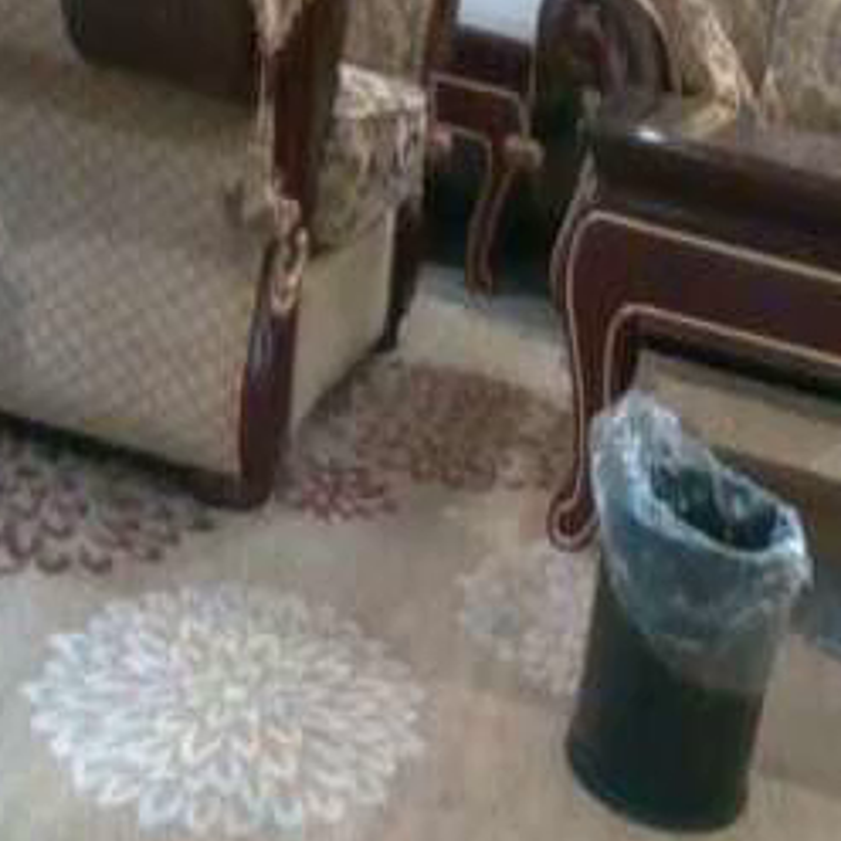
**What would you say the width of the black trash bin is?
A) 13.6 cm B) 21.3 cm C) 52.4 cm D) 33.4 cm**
B

